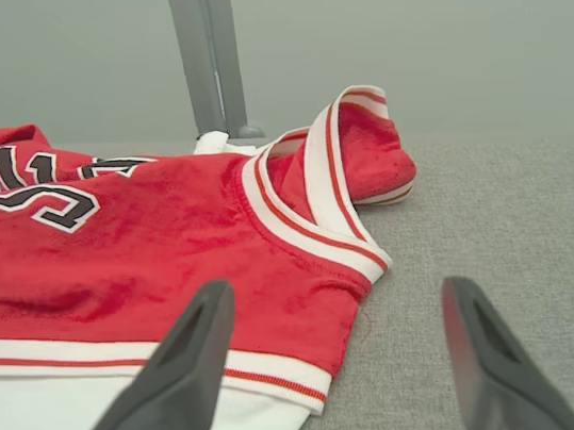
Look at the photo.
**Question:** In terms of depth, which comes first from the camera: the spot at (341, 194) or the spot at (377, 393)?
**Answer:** the spot at (377, 393)

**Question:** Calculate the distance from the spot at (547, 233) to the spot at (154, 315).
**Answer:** 218 millimetres

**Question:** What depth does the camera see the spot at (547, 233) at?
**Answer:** 290 millimetres

